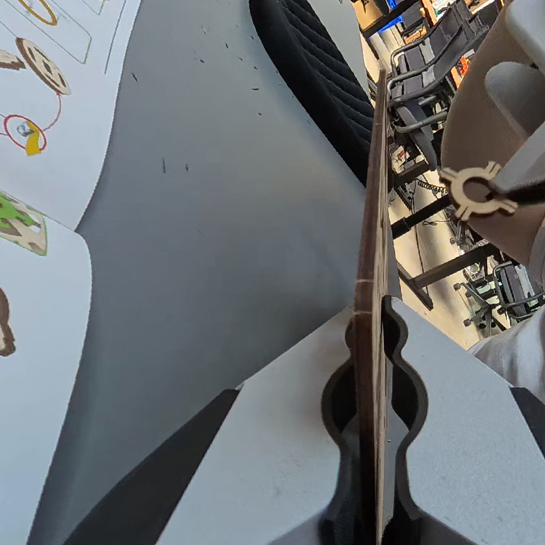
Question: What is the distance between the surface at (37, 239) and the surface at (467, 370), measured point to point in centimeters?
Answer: 10.5

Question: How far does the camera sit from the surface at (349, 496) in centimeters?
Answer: 7.1

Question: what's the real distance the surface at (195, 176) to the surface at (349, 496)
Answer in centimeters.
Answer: 16.8

